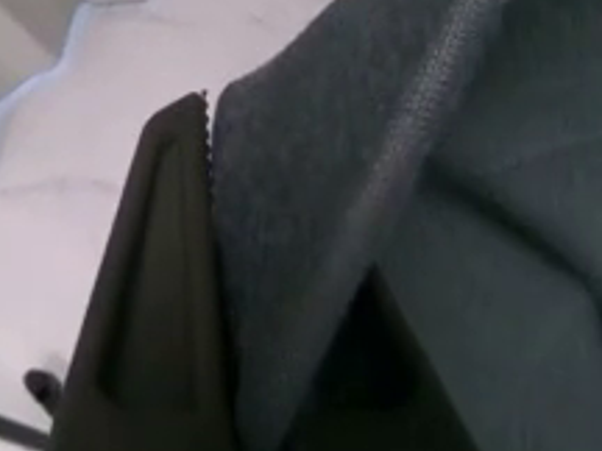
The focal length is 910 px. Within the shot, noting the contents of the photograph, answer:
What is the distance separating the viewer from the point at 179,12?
1515 millimetres

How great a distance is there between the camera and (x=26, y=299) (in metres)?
1.382

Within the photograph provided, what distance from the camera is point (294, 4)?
4.733 ft

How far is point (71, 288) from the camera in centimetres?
135.9

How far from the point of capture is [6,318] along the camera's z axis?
1.379m

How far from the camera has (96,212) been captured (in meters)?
1.401
